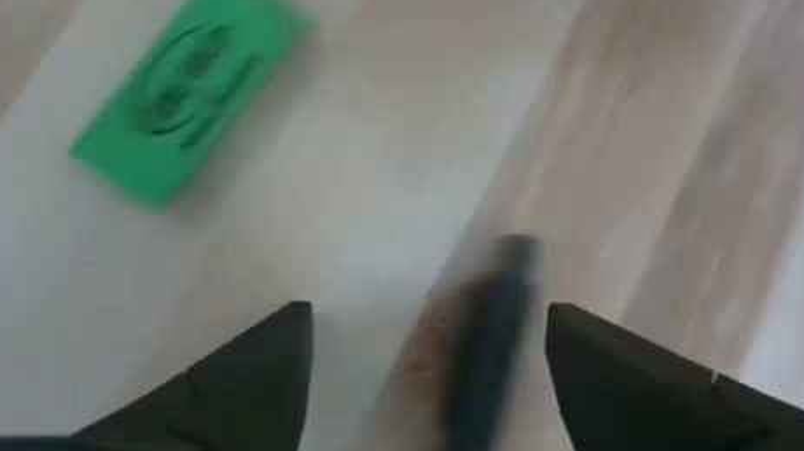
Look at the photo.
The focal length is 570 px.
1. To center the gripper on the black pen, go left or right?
right
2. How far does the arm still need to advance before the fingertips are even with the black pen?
0.7 cm
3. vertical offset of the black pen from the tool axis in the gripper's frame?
down: 1.8 cm
